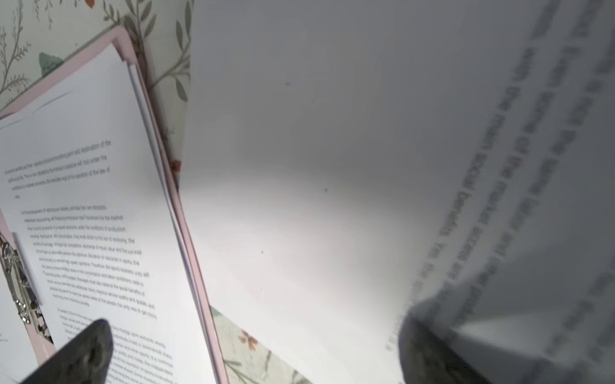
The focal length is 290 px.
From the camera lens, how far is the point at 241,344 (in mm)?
140

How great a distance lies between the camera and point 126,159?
134mm

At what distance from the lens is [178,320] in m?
0.152

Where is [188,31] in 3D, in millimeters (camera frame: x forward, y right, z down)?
(104, -47, -59)

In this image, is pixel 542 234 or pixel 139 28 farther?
pixel 139 28

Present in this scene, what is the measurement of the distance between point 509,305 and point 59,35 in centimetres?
22.5

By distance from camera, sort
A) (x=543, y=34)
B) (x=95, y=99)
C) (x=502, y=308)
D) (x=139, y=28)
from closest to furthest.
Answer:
(x=543, y=34) < (x=502, y=308) < (x=139, y=28) < (x=95, y=99)

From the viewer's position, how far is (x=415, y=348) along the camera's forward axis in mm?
99

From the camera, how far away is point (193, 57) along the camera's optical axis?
106 mm

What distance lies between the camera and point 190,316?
5.77 inches

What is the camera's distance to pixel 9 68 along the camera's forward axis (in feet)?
0.544

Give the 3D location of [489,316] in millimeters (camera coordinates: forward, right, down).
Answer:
(93, 49, 32)

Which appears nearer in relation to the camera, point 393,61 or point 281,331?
point 393,61

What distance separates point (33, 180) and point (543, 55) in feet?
0.903

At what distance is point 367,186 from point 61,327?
293 mm

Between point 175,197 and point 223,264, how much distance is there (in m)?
0.038

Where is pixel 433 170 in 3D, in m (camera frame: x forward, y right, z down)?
(0.087, 0.034, -0.006)

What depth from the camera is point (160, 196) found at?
131 millimetres

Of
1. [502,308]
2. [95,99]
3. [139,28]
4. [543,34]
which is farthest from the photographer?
[95,99]

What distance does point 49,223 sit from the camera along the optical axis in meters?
0.188

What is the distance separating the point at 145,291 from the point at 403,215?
0.480ft

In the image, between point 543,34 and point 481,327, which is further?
point 481,327

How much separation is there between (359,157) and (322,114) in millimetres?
18
